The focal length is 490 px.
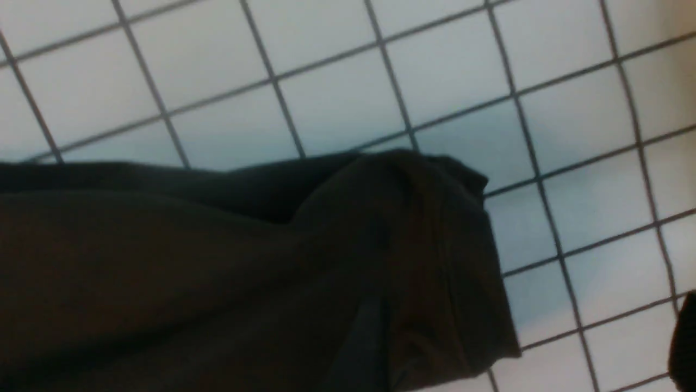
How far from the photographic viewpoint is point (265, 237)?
194mm

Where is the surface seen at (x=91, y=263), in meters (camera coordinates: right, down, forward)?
(-0.103, 0.023, 0.191)

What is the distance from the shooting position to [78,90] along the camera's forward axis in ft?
0.612

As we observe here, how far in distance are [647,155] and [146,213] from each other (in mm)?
202

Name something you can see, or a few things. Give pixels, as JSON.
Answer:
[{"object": "shirt", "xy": [424, 245]}]

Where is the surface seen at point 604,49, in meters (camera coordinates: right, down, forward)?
(0.097, -0.061, 0.195)

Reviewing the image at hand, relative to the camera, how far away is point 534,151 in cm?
20.1

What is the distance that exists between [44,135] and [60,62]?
0.092 ft

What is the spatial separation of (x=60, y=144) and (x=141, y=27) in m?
0.054

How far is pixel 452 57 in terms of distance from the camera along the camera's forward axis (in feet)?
0.630

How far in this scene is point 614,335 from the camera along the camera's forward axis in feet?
0.726

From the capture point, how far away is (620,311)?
0.219 metres

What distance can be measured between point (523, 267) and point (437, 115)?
75mm

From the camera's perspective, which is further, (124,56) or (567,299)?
(567,299)

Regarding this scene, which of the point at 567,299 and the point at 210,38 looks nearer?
the point at 210,38

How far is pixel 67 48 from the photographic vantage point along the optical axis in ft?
0.602

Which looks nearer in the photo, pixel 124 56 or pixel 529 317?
pixel 124 56

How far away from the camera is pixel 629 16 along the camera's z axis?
193mm
